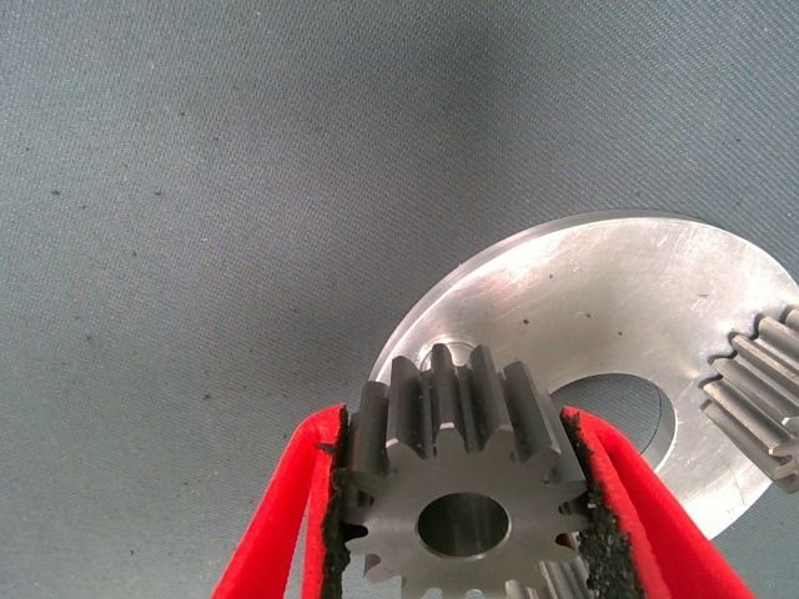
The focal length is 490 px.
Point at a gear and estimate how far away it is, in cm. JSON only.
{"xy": [467, 481], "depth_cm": 7.5}
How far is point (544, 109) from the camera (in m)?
0.116
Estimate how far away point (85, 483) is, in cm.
14.5
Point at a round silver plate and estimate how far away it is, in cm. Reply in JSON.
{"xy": [642, 293], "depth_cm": 13.2}
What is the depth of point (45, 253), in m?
0.116
